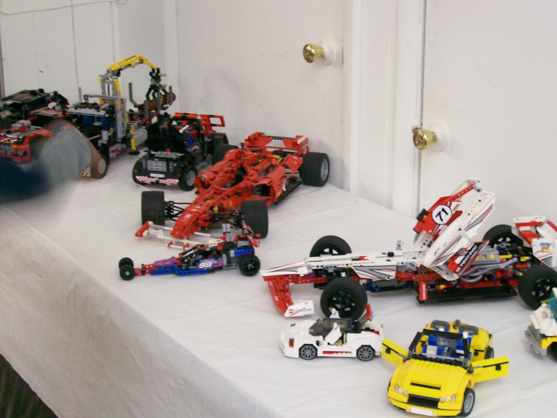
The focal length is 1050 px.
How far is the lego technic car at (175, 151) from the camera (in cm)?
275.6
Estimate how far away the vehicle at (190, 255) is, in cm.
212.4
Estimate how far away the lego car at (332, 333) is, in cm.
176.4
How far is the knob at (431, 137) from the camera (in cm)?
228.3
